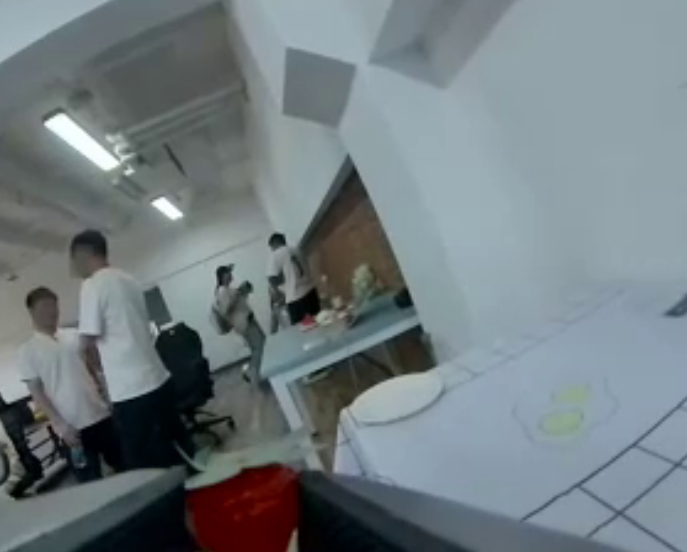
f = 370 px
estimated depth of the plate at <397, 397>: 0.61 meters.
depth reading for the red strawberry at <247, 523>: 0.09 meters.
distance between the red strawberry at <247, 523> and the surface at <311, 114>: 1.40 meters.
the surface at <217, 136> depth (from camera): 4.31 meters.
farther object (the surface at <311, 114> | the surface at <193, 257>): The surface at <193, 257>.
depth to the surface at <249, 250>: 5.15 meters.
the plate at <397, 397> distance from the surface at <87, 277>: 1.69 meters.
the surface at <104, 417> camera range: 1.77 meters.
